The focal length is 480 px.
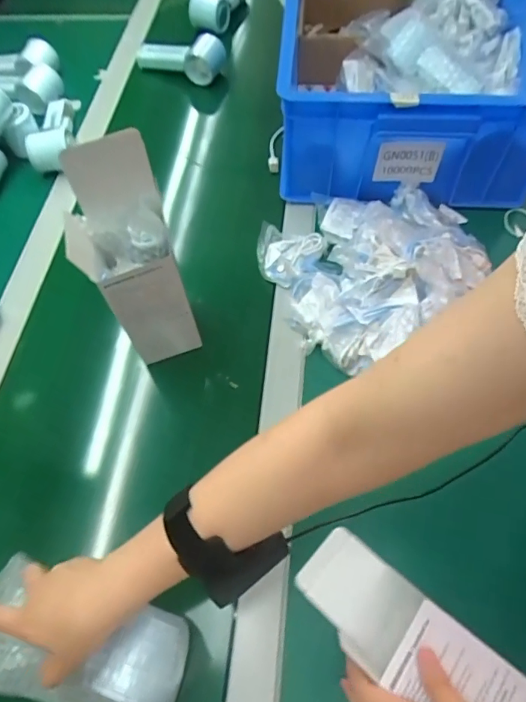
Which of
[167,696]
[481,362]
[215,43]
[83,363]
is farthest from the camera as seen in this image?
[83,363]

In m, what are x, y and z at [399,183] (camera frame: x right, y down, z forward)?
(0.182, -0.224, 0.636)

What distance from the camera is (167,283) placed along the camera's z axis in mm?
442

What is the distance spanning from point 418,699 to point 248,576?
145 millimetres

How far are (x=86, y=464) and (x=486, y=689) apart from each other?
29.64 inches

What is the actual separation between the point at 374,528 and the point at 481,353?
29.6 centimetres

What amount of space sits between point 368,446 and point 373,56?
658mm

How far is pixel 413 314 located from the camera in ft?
1.726

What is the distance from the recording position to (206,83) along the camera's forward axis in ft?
2.615

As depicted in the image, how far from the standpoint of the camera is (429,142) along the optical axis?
22.46 inches

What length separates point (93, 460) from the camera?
0.909m

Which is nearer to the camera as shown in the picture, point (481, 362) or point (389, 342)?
point (481, 362)

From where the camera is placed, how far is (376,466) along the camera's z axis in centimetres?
29.6

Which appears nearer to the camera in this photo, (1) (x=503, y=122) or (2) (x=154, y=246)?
(2) (x=154, y=246)

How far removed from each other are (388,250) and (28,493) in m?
0.701

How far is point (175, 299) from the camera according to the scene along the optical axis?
0.458m

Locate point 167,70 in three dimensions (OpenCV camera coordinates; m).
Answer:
(-0.163, -0.476, 0.807)

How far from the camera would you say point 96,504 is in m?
0.894

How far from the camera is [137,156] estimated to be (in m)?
0.398

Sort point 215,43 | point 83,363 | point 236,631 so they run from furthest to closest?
point 83,363 → point 215,43 → point 236,631

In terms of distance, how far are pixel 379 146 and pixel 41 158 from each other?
0.464 m

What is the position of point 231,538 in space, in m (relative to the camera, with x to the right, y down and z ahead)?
(-0.021, 0.127, 0.324)
